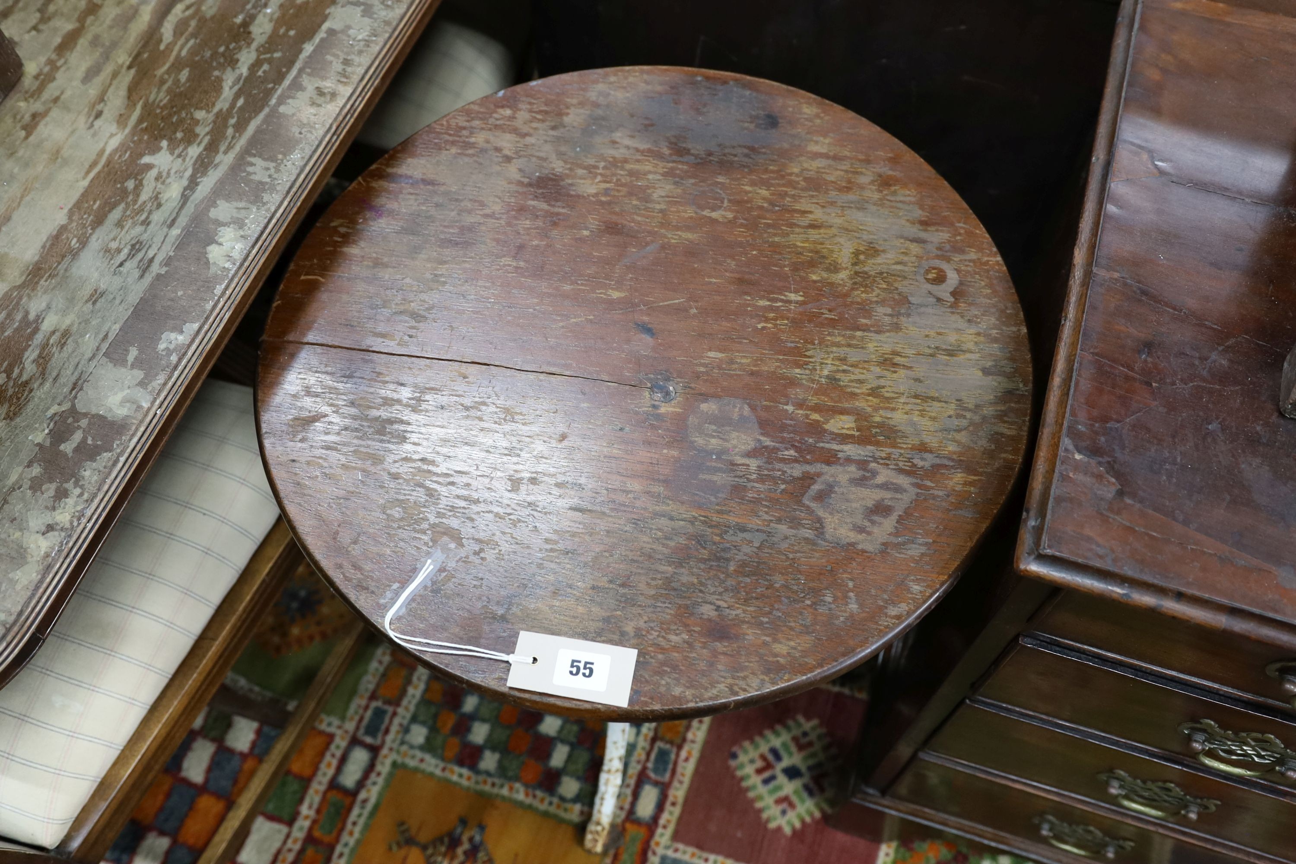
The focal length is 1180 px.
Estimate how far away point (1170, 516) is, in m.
0.622
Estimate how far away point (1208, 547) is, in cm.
61.5
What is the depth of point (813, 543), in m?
0.729
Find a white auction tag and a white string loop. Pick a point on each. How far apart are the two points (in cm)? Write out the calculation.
White auction tag: at (574, 668), depth: about 69.2 cm
White string loop: at (433, 643), depth: about 70.2 cm
Offset across the image: about 8.6 cm
Depth offset = 70.2 - 69.2 = 1.0 cm
Straight-line distance = sqrt(offset across the image^2 + depth offset^2) = sqrt(8.6^2 + 1.0^2) = 8.7 cm
